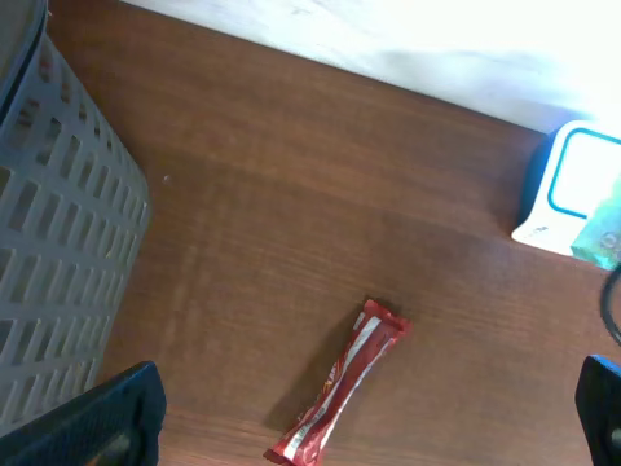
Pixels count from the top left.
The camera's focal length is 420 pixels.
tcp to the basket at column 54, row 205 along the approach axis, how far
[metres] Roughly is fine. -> 0.16 m
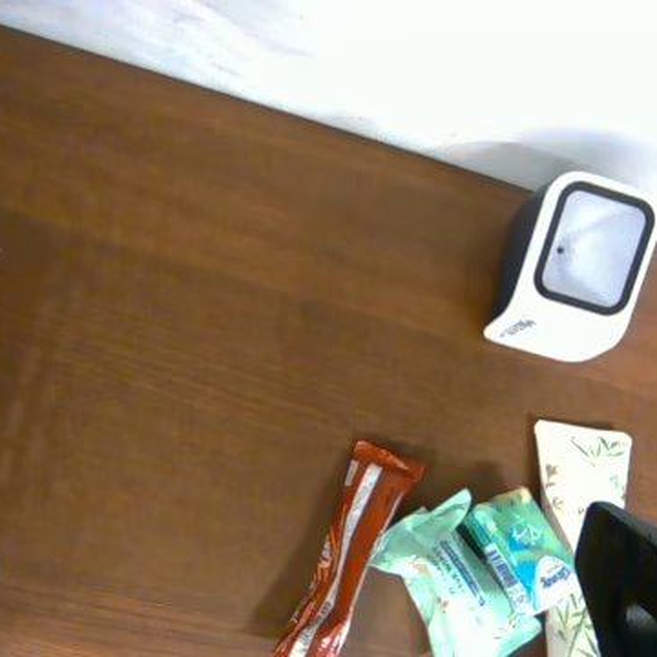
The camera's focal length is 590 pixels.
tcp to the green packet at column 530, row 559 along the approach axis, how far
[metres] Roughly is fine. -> 0.22 m
